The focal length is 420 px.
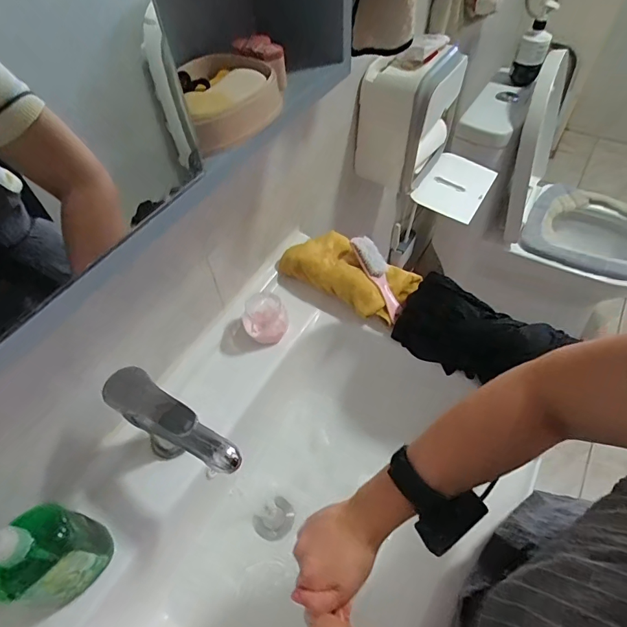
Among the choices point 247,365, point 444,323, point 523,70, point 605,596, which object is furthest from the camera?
point 523,70

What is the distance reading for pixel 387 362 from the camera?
24.45 inches

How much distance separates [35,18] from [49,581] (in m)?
1.54

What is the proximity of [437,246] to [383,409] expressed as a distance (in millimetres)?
856

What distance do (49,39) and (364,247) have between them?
133.6 centimetres

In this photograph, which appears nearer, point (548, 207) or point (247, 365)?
point (247, 365)

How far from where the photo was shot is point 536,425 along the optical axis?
34.2cm

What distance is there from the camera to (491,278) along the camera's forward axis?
4.488 feet

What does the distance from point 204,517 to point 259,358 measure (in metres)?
0.23

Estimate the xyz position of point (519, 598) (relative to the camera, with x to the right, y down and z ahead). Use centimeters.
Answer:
(11.7, 16.1, 23.9)

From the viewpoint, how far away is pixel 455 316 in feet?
1.89

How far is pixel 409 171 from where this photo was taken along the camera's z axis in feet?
2.71

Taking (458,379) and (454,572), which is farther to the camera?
(458,379)

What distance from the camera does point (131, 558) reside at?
0.52 meters

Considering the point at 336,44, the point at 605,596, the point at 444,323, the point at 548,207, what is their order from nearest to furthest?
the point at 605,596 < the point at 336,44 < the point at 444,323 < the point at 548,207

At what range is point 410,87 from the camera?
2.328 feet

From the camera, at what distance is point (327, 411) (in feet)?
2.14

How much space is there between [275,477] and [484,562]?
32.9cm

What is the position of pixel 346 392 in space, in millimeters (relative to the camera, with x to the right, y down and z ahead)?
(51, 122, 646)

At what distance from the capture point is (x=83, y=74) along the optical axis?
1410mm

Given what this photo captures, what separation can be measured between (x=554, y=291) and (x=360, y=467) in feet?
3.28

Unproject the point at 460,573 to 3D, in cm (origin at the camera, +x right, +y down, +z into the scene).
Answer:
(15.8, 28.0, 45.4)
